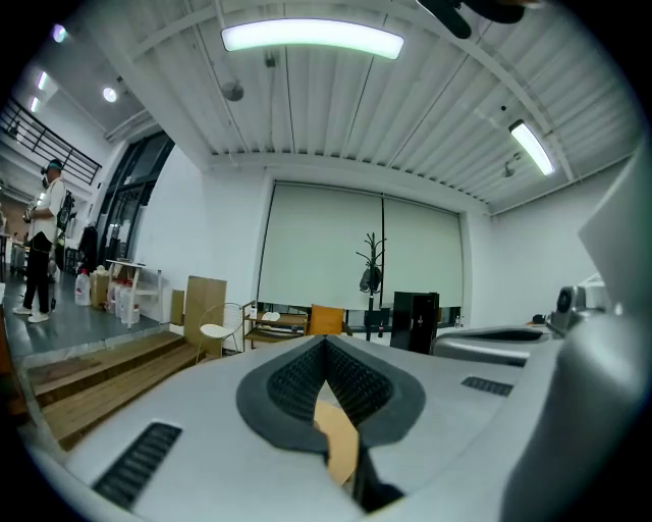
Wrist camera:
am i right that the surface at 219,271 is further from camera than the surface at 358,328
no
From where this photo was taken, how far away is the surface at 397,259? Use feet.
7.4
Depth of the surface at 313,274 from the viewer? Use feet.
6.9
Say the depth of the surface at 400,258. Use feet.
7.4
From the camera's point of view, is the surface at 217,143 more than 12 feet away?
no
